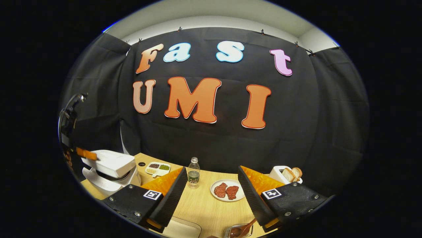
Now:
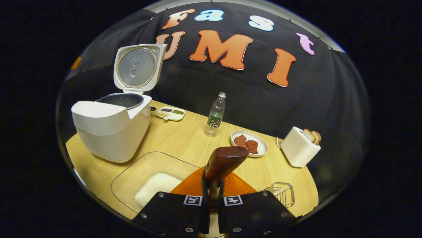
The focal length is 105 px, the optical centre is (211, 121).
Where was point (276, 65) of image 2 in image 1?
[250, 107]
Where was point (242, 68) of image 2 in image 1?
[214, 121]
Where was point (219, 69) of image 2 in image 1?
[194, 125]
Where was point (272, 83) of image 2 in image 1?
[248, 128]
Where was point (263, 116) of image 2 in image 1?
[245, 161]
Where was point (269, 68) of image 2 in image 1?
[243, 113]
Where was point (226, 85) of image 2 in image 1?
[203, 139]
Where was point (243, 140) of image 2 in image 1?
[223, 188]
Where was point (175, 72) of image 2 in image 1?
[155, 128]
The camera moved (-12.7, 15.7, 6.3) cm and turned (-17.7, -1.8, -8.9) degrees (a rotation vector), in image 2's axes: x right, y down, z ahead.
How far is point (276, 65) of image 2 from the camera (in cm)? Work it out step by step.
In image 1: (250, 107)
Lens distortion: too large to triangulate
Depth ~ 46.4 cm
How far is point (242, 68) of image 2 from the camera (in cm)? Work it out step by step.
In image 1: (214, 121)
Lens distortion: too large to triangulate
Depth ~ 52.5 cm
